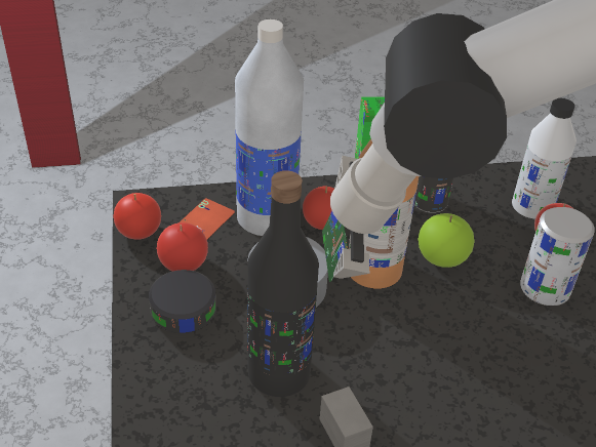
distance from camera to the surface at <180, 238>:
1100 mm.
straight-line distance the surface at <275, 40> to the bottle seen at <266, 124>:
108 mm.
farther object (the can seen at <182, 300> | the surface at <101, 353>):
The surface at <101, 353>.
